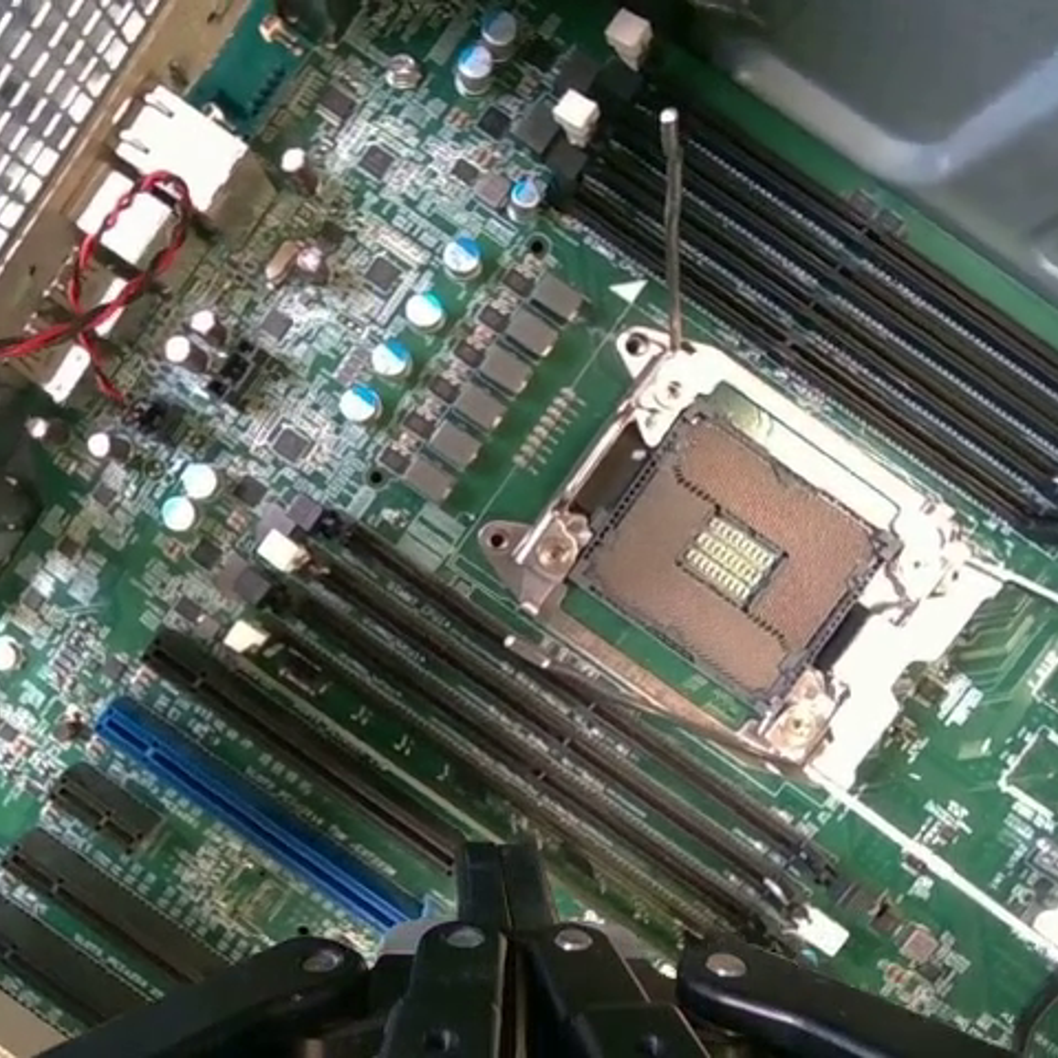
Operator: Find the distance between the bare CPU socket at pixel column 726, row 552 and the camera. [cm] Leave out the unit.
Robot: 20.6
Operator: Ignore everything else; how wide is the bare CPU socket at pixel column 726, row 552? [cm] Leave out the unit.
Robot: 5.8
